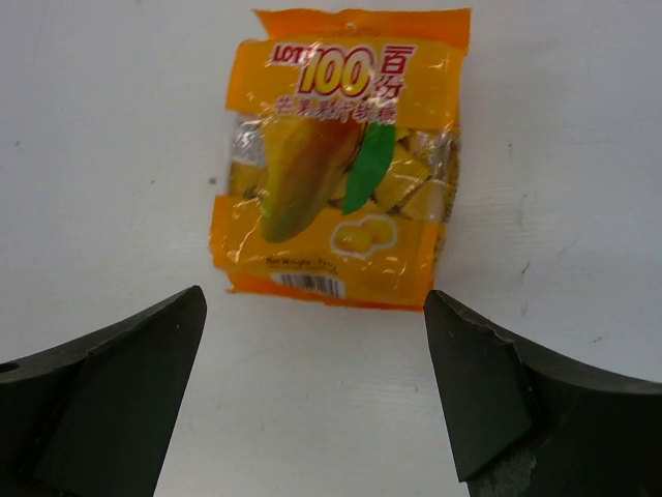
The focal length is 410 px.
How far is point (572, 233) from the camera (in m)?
0.248
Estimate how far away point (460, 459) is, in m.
0.111
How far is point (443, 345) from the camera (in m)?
0.129
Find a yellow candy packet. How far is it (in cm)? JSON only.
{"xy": [332, 214], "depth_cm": 22.2}
